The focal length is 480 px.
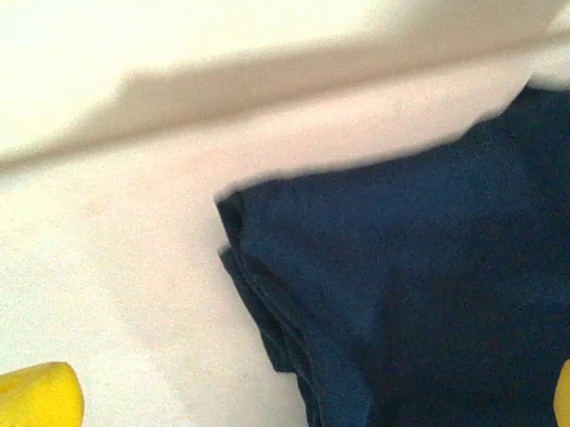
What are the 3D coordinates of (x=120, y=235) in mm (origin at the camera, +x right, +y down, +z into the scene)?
(-95, 13, 280)

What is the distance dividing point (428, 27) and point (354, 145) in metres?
0.081

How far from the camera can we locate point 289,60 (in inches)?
10.72

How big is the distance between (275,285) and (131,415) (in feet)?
0.342

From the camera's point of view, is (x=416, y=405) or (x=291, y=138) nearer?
(x=416, y=405)

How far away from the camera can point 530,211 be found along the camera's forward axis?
0.244m

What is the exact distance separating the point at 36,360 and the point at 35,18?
173mm

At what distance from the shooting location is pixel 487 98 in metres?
0.298

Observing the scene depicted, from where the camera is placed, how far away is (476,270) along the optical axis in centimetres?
23.8

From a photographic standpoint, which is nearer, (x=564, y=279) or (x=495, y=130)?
(x=564, y=279)

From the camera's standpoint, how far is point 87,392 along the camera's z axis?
254 mm

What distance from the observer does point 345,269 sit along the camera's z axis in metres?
0.233

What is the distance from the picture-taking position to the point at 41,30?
21.4 centimetres

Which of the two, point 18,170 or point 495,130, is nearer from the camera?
point 495,130

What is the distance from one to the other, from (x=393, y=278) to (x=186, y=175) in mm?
137

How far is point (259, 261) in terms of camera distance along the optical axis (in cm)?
23.0

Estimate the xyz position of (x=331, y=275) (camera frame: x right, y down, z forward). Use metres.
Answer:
(0.023, 0.030, 0.232)
